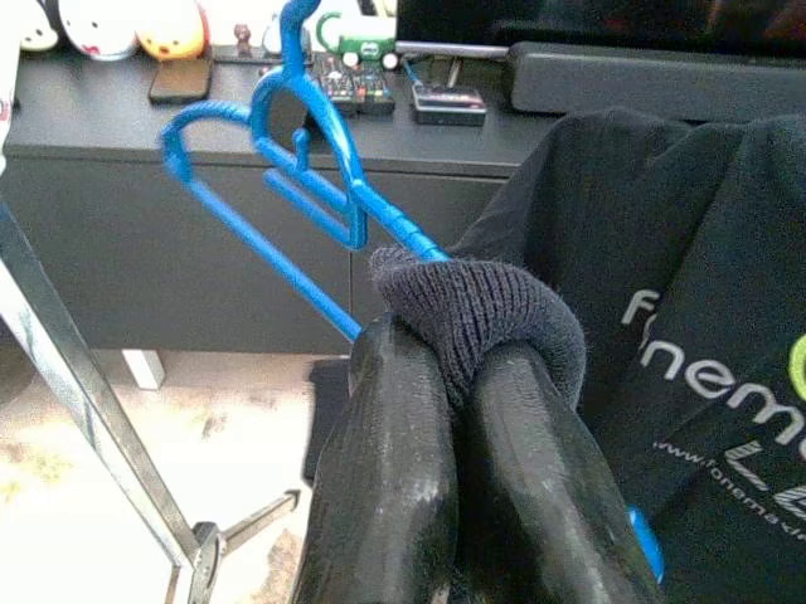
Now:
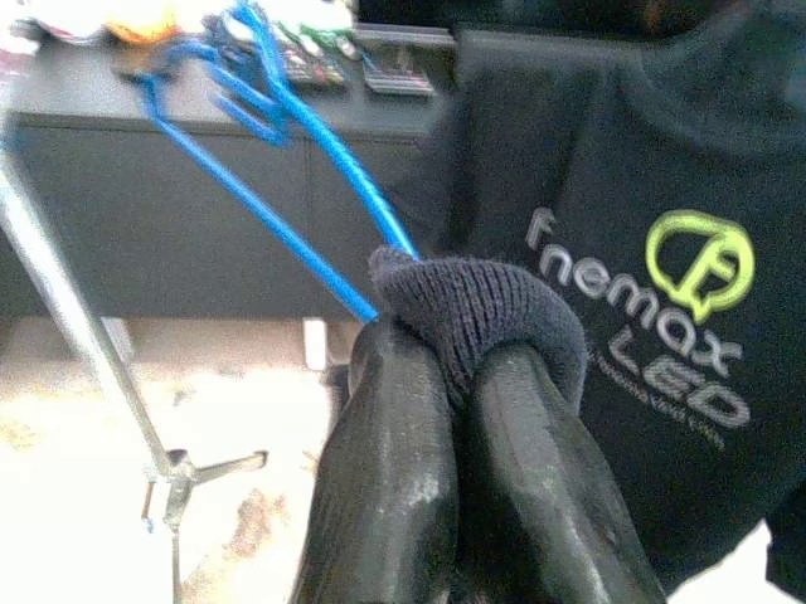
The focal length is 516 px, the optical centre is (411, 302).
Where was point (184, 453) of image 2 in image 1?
[210, 527]
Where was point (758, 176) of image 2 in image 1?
out of view
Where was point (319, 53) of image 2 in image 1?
[359, 67]
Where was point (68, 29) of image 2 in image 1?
[98, 45]
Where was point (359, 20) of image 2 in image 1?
[406, 37]
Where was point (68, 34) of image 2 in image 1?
[98, 51]
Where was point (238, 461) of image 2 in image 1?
[269, 507]
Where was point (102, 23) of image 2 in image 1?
[132, 37]
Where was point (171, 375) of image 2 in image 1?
[202, 401]
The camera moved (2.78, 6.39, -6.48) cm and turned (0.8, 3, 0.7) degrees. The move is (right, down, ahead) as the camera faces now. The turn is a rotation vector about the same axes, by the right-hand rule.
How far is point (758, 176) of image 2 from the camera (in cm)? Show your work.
Same point in image 1: out of view, so can't triangulate
Depth by eye: about 28.0 cm
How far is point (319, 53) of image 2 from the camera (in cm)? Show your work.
Same point in image 1: (359, 67)
Lens distortion: small
Corrected for the turn = (359, 67) rotated by (-0.8, -3, -0.7) degrees = (329, 75)
Parallax in y = 75 - 53 = 22 px
Pixels from centre = 75 - 302 = -227 px
Depth = (focal length * move down - pixels from centre * move ahead) / parallax = (516 * 6.39 - (-227) * (-6.48)) / 22 = (3297.24 - 1470.96) / 22 = 1826.28 / 22 = 83.0 cm
